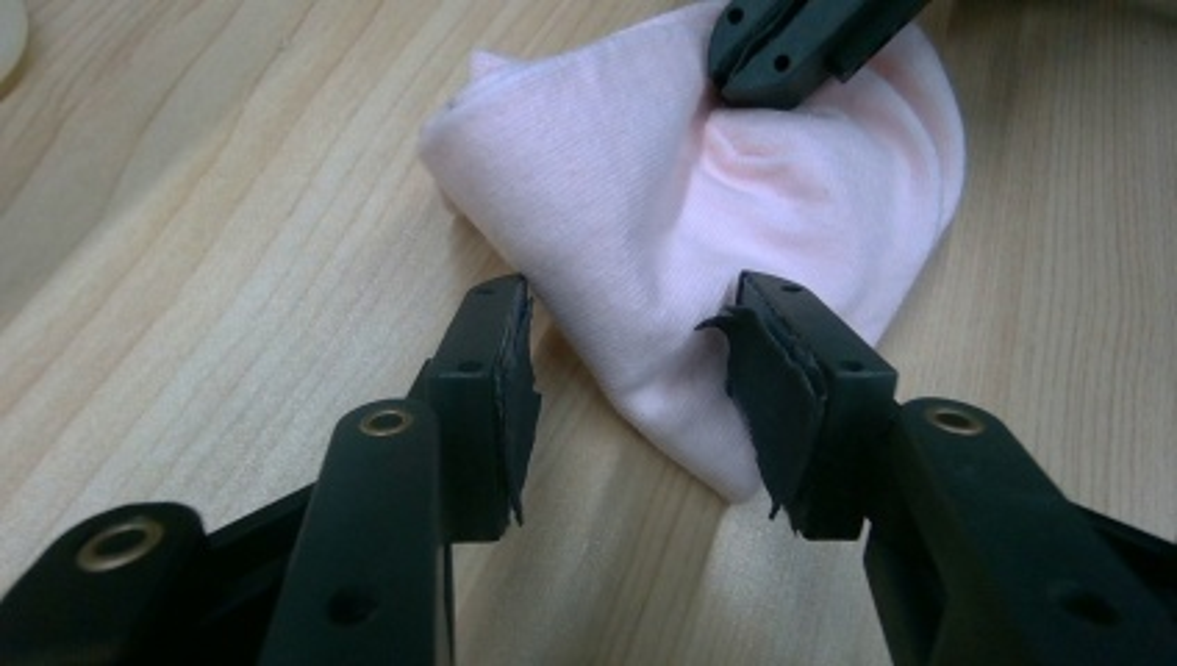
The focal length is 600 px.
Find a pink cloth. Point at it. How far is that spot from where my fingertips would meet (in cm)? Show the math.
Where the fingertips would meet: at (642, 343), depth: about 11.2 cm
Pink cloth: at (639, 190), depth: about 9.3 cm
Ahead = object depth - fingertip depth = 9.3 - 11.2 = -1.9 cm
Right of the fingertips: about -0.2 cm
Down from the fingertips: about -2.4 cm
Straight-line distance = sqrt(ahead^2 + right^2 + down^2) = sqrt((-1.9)^2 + (-0.2)^2 + (-2.4)^2) = 3.1 cm
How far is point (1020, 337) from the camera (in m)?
0.128
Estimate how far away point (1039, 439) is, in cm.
11.8
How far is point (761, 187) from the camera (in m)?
0.108
